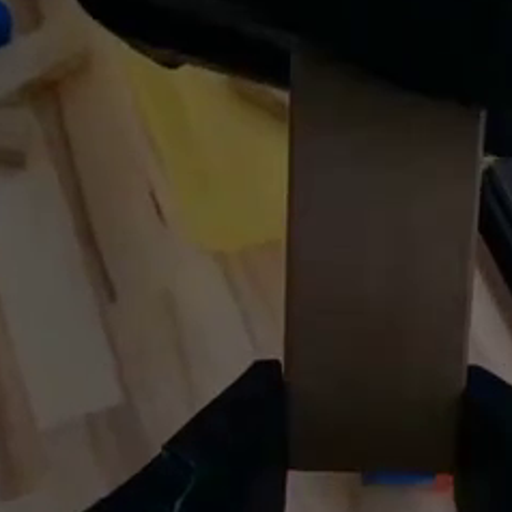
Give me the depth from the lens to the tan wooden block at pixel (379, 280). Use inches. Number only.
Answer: 3.7
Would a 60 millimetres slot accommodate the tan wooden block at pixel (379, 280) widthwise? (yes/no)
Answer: Yes.
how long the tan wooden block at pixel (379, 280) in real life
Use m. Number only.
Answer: 0.052
